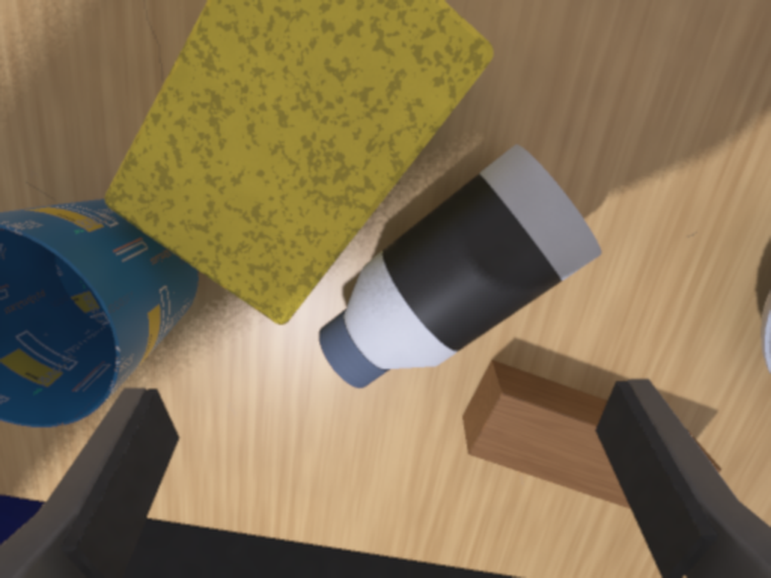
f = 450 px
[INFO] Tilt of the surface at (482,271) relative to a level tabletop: 8°
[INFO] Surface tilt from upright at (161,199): 90°
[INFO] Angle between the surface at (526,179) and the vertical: 45°
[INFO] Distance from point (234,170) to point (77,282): 0.11 meters
